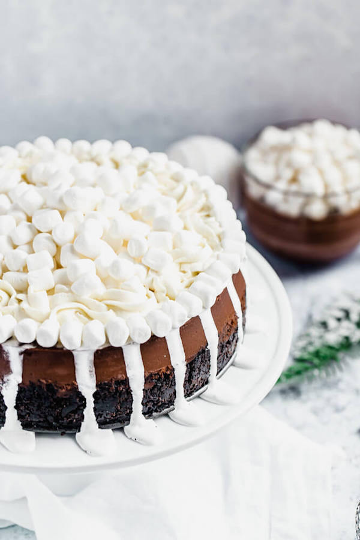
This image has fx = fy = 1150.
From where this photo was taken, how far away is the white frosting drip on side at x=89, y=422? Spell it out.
twenty-five inches
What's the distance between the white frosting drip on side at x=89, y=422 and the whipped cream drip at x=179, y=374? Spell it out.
two inches
